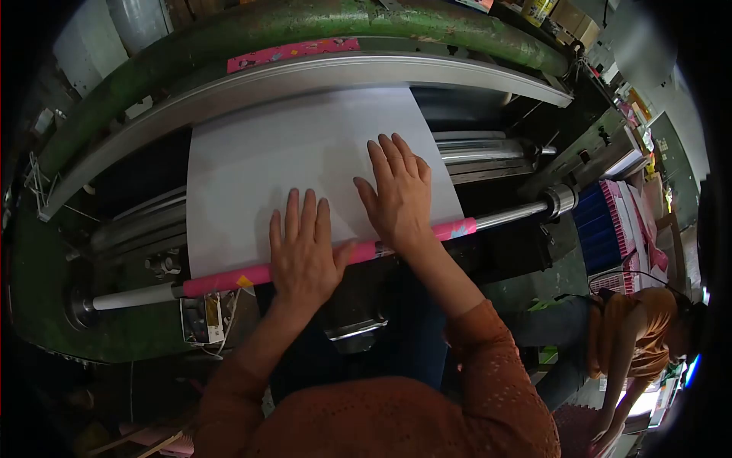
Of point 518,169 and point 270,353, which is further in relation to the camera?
point 518,169

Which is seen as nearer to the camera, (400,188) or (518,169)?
(400,188)

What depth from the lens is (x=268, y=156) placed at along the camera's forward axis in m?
0.351

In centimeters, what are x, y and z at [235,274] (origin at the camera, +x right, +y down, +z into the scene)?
(-17.9, 6.0, 30.1)

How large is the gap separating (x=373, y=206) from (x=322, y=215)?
65 millimetres

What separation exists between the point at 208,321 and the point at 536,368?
1496 mm

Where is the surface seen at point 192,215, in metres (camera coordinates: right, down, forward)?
(-0.281, -0.030, 0.320)

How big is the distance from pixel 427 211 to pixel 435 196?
10.8 cm

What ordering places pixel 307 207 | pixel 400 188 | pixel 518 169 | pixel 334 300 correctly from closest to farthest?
pixel 400 188 < pixel 307 207 < pixel 518 169 < pixel 334 300

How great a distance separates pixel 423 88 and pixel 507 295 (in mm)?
1250

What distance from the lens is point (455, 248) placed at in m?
0.860

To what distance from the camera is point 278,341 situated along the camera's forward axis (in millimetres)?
280

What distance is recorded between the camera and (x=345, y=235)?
341mm

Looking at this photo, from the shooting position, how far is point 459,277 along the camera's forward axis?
0.288 meters

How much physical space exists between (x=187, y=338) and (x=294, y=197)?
2.799ft

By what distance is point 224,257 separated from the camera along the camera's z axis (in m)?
0.308

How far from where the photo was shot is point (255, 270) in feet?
1.012

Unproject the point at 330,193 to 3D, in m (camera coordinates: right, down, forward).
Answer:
(-0.043, -0.061, 0.355)

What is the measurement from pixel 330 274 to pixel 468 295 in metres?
0.185

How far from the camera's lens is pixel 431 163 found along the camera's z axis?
0.394 meters

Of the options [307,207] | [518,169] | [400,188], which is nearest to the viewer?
[400,188]

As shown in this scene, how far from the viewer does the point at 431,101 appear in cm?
50.4

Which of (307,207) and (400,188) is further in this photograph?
(307,207)
